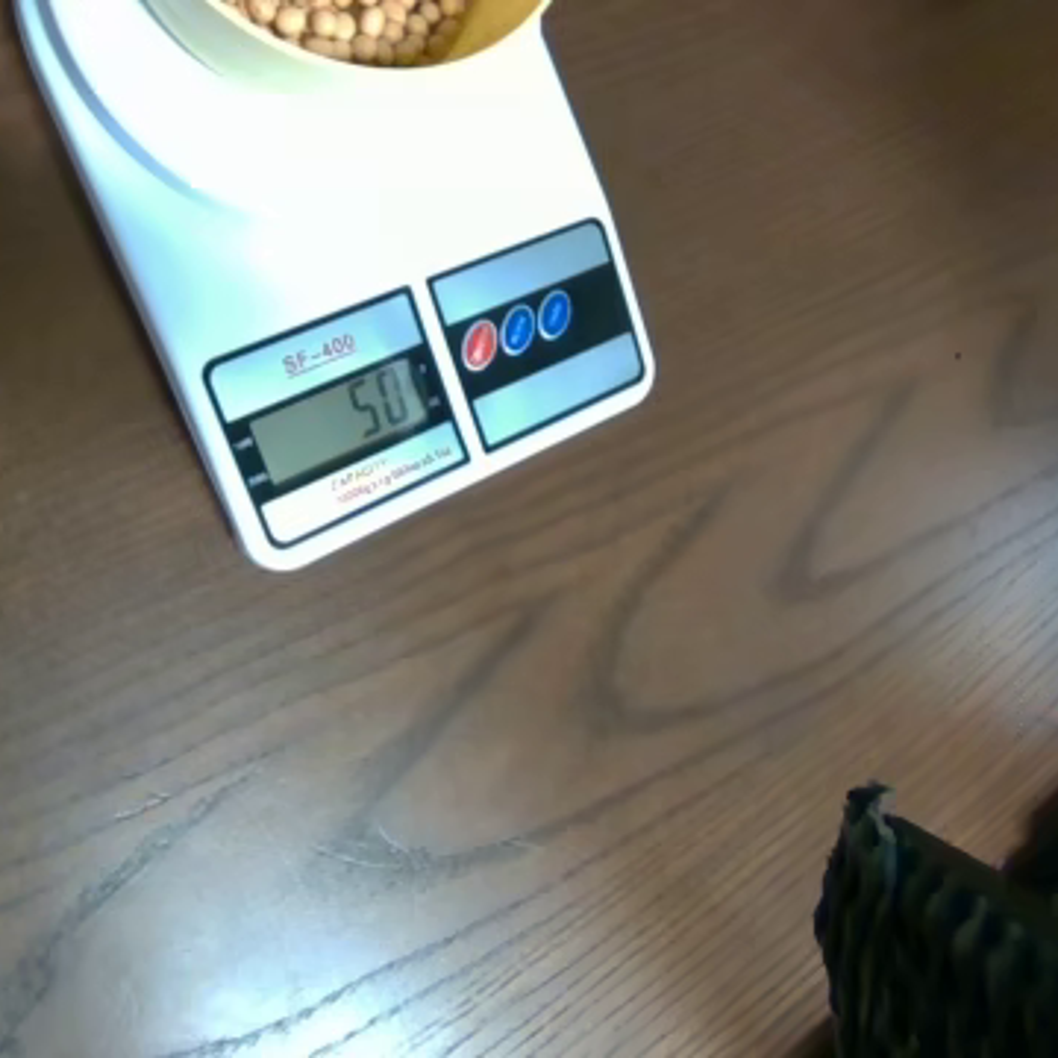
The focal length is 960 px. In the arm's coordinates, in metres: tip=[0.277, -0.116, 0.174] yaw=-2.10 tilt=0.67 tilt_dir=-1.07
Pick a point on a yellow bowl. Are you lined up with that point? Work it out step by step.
Yellow bowl: pixel (239, 48)
Going straight down, the gripper lands at: (134, 712)
Gap right in the picture ~ 0.007 m
Gap up in the picture ~ 0.151 m
Picture right, in the arm's axes = (cos(yaw), sin(yaw)) = (cos(-2.10), sin(-2.10)) = (-0.505, -0.863)
Picture up, in the arm's axes = (-sin(yaw), cos(yaw)) = (0.863, -0.505)
Move = gap right * picture right + gap up * picture up = 0.007 * (-0.505, -0.863) + 0.151 * (0.863, -0.505) = (0.127, -0.082) m
Target = tip + move = (0.277, -0.116) + (0.127, -0.082) = (0.404, -0.198) m
Length of the move = sqrt(0.127**2 + (-0.082)**2) = 0.151 m
Lined up (within 0.02 m)? 0.151 >= 0.02, so no
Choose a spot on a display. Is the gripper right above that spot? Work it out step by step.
Display: pixel (362, 412)
Going straight down, the gripper lands at: (134, 712)
Gap right in the picture ~ 0.059 m
Gap up in the picture ~ 0.085 m
Picture right, in the arm's axes = (cos(yaw), sin(yaw)) = (cos(-2.10), sin(-2.10)) = (-0.505, -0.863)
Picture up, in the arm's axes = (-sin(yaw), cos(yaw)) = (0.863, -0.505)
Move = gap right * picture right + gap up * picture up = 0.059 * (-0.505, -0.863) + 0.085 * (0.863, -0.505) = (0.044, -0.094) m
Target = tip + move = (0.277, -0.116) + (0.044, -0.094) = (0.321, -0.210) m
Length of the move = sqrt(0.044**2 + (-0.094)**2) = 0.104 m
Lined up (within 0.02 m)? 0.104 >= 0.02, so no
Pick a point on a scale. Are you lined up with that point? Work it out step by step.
Scale: pixel (362, 236)
Going straight down, the gripper lands at: (134, 712)
Gap right in the picture ~ 0.054 m
Gap up in the picture ~ 0.135 m
Picture right, in the arm's axes = (cos(yaw), sin(yaw)) = (cos(-2.10), sin(-2.10)) = (-0.505, -0.863)
Picture up, in the arm's axes = (-sin(yaw), cos(yaw)) = (0.863, -0.505)
Move = gap right * picture right + gap up * picture up = 0.054 * (-0.505, -0.863) + 0.135 * (0.863, -0.505) = (0.089, -0.115) m
Target = tip + move = (0.277, -0.116) + (0.089, -0.115) = (0.366, -0.231) m
Length of the move = sqrt(0.089**2 + (-0.115)**2) = 0.145 m
Lined up (within 0.02 m)? 0.145 >= 0.02, so no
